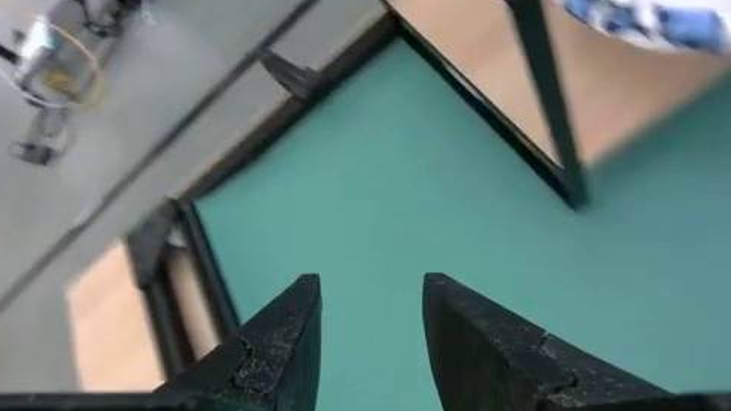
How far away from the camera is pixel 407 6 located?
0.350m

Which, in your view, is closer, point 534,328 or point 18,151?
point 534,328

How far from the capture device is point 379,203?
1.158ft

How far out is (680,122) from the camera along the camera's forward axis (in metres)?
0.288

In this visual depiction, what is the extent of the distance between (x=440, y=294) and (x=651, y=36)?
0.187 meters

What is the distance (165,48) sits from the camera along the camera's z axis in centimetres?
222.7

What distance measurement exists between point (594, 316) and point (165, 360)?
1.023ft

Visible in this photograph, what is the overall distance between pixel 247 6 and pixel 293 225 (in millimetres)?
1916

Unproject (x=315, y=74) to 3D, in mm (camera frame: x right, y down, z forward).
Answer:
(-42, -109, 404)

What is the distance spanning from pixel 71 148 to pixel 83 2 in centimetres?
94.5

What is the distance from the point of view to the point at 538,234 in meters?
0.299

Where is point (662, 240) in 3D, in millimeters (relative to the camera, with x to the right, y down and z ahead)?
(156, 18, 270)

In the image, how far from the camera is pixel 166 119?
202.4cm

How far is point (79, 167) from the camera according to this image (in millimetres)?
2230

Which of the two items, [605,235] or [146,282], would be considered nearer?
[605,235]

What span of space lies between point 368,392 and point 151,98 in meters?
2.156

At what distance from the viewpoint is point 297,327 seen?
0.077m

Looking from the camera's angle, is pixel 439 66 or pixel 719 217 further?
pixel 439 66

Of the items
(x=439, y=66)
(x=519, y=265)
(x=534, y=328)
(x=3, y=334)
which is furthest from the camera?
(x=3, y=334)

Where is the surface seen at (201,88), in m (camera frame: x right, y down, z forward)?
(-0.687, -0.491, 1.991)

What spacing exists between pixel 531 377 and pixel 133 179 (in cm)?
217.5

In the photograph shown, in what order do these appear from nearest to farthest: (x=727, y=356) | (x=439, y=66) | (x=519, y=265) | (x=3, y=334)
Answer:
(x=727, y=356) < (x=519, y=265) < (x=439, y=66) < (x=3, y=334)

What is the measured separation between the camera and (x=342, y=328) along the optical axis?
33.1 cm
